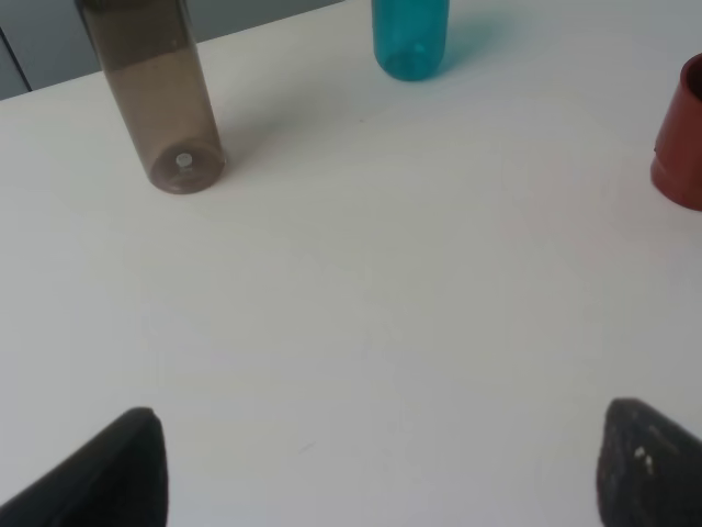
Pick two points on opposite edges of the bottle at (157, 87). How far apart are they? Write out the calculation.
Real span ≈ 6.1 cm
Edge pixels: (117, 103), (201, 70)
Span in the image = sqrt((201 - 117)^2 + (103 - 70)^2) = 90 px
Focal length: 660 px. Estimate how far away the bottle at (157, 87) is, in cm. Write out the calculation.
Depth = focal length * real span / span in the image = 660 * 6.1 / 90 = 44.7 cm
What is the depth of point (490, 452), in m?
0.384
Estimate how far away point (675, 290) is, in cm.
45.8
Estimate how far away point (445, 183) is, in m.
0.522
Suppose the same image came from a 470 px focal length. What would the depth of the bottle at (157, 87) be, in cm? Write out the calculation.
Depth = focal length * real span / span in the image = 470 * 6.1 / 90 = 31.9 cm
